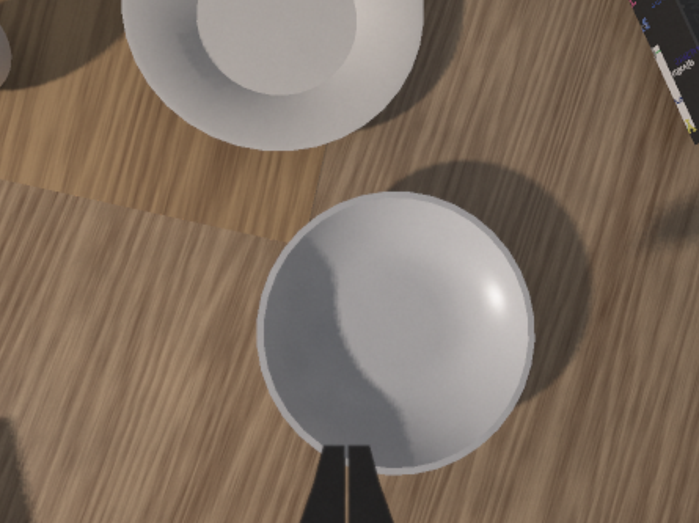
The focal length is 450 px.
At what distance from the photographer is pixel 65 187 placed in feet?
0.69

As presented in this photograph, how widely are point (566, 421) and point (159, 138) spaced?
0.809 feet

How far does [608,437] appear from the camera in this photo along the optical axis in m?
0.23

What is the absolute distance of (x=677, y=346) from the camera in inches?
9.33

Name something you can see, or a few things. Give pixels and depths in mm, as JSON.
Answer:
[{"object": "plate", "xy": [274, 44], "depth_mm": 221}, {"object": "bowl", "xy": [396, 330], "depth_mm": 218}]

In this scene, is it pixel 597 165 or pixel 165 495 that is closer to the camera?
pixel 165 495

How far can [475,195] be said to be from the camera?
23.1 centimetres

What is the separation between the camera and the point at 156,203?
8.45 inches

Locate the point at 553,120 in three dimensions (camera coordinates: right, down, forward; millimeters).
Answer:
(107, -74, 238)

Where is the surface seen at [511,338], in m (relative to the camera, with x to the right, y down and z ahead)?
(0.075, 0.036, 0.210)

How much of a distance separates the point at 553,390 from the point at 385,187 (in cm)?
13.3

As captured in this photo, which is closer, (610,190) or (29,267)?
(29,267)

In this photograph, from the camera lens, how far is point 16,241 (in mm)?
207

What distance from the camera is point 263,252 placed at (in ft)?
0.72

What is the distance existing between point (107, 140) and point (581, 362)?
26.0cm

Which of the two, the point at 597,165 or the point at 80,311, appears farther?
the point at 597,165

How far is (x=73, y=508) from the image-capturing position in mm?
203

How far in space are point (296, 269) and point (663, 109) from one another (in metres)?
0.21
